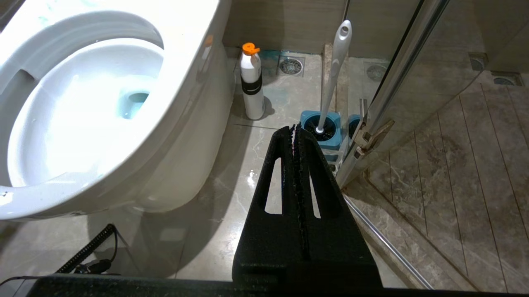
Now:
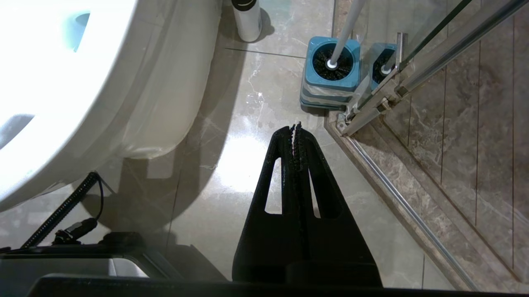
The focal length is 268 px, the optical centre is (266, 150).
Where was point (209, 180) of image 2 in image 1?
[216, 233]
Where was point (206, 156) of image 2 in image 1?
[214, 211]
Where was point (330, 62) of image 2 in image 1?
[317, 128]
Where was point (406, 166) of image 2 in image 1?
[392, 218]
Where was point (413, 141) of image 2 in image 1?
[397, 197]
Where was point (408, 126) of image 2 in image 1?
[390, 184]
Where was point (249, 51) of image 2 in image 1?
[254, 126]
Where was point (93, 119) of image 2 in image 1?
[147, 146]
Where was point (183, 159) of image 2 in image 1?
[193, 213]
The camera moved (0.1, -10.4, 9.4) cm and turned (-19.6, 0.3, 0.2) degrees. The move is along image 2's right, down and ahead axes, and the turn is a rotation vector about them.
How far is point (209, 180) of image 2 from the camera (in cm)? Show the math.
In image 1: (216, 233)
Lens distortion: small
Corrected for the turn = (216, 233) rotated by (19.6, -0.3, -0.2) degrees = (217, 139)
Parallax in y = 139 − 180 = -41 px
Pixels from centre = 139 − 150 = -11 px
Depth = (focal length × move down − pixels from centre × move ahead) ÷ parallax = (268 × (-10.4) − (-11) × 9.4) ÷ (-41) = (-2787.2 − (-103.4)) ÷ (-41) = -2683.8 ÷ (-41) = 65.5 cm
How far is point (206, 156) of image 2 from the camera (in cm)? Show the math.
In image 1: (214, 211)
Lens distortion: small
Corrected for the turn = (214, 211) rotated by (19.6, -0.3, -0.2) degrees = (214, 118)
Parallax in y = 118 − 156 = -38 px
Pixels from centre = 118 − 150 = -32 px
Depth = (focal length × move down − pixels from centre × move ahead) ÷ parallax = (268 × (-10.4) − (-32) × 9.4) ÷ (-38) = (-2787.2 − (-300.8)) ÷ (-38) = -2486.4 ÷ (-38) = 65.4 cm
